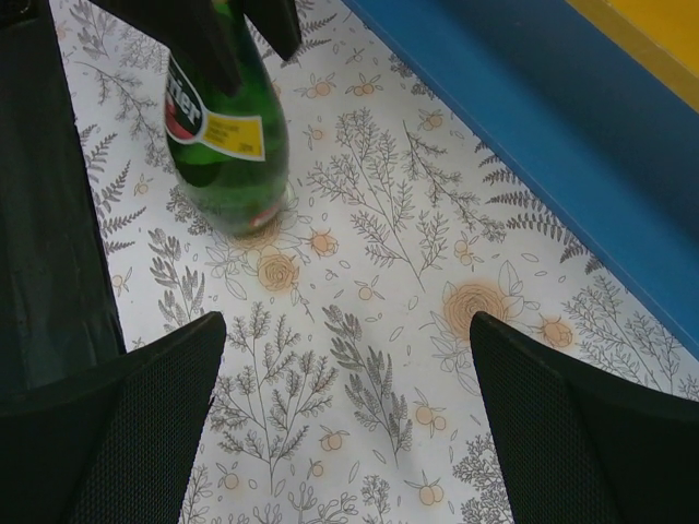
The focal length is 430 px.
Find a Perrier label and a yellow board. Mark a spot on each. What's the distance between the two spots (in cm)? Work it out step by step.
Perrier label: at (226, 141), depth ≈ 19.9 cm
Yellow board: at (656, 32), depth ≈ 18.4 cm
Offset in the image plane ≈ 19.5 cm
Depth offset = 19.9 − 18.4 = 1.5 cm
Straight-line distance = √(offset in the image plane² + depth offset²) = √(19.5² + 1.5²) = 19.6 cm
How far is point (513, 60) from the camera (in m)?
0.338
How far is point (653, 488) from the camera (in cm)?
6.0
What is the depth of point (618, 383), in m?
0.085
